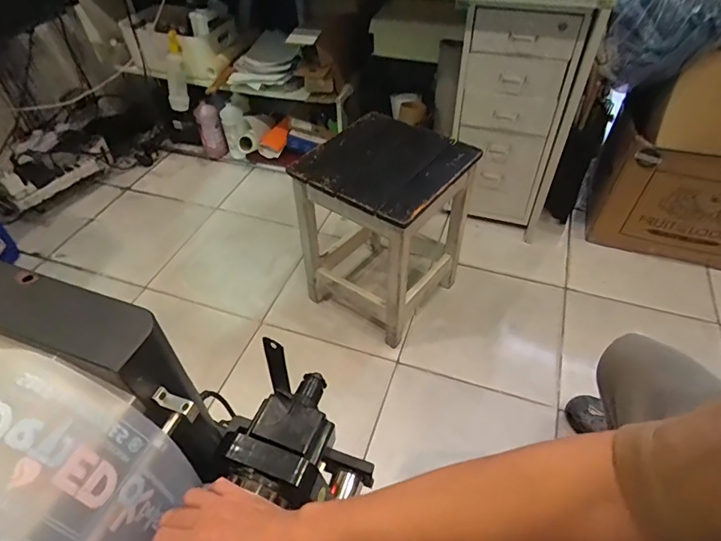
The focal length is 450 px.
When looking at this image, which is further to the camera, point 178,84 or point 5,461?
point 178,84

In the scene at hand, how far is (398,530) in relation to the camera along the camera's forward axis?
344 mm

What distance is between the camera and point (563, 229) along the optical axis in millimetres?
1520

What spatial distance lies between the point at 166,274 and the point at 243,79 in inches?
27.45

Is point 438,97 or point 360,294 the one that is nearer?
point 360,294

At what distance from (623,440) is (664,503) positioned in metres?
0.043

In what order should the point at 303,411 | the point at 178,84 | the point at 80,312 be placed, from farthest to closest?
1. the point at 178,84
2. the point at 303,411
3. the point at 80,312

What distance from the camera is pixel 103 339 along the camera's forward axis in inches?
16.72

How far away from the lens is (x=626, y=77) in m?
1.140

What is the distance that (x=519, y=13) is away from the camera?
1.073 metres

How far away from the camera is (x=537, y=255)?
144.1 centimetres

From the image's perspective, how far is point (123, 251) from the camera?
1.400 metres

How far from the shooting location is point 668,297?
49.93 inches

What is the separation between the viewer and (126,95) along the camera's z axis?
197.9 cm

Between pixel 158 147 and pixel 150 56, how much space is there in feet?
1.253

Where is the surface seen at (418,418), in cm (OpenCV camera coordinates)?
(14.4, 36.6, 111.6)

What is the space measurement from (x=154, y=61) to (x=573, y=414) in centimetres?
168.5

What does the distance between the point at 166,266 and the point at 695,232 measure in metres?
1.504

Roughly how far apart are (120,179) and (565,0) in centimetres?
152.2

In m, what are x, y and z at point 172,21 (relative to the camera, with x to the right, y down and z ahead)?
(-0.676, -0.898, 1.627)

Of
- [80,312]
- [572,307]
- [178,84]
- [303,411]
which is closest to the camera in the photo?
[80,312]

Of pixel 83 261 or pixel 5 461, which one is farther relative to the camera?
pixel 83 261

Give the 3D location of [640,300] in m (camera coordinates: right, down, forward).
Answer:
(0.787, 0.083, 1.270)
